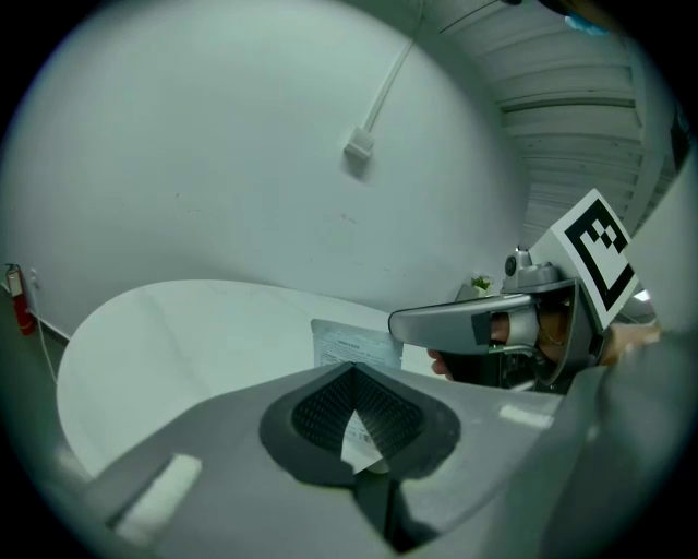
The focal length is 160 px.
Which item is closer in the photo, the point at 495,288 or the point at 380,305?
the point at 380,305

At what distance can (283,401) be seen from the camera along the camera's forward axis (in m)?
0.06

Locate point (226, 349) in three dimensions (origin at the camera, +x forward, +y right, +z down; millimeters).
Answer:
(231, -214, 118)

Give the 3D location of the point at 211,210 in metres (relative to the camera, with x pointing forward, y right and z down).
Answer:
(0.389, -0.428, -0.219)

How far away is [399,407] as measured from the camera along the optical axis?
6.5 centimetres

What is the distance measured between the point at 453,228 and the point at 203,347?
1081mm

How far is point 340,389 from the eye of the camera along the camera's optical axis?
0.09 meters

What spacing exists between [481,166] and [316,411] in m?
1.31

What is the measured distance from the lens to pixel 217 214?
402 mm

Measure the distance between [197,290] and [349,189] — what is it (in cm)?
56.0

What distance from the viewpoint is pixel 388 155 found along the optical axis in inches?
20.96

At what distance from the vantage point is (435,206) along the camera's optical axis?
701mm

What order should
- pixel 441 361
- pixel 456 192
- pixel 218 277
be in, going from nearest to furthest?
pixel 441 361 < pixel 218 277 < pixel 456 192

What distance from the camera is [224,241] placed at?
439 millimetres

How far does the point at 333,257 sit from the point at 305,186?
0.26 meters

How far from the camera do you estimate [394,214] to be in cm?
63.4

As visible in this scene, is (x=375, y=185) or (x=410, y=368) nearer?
(x=410, y=368)
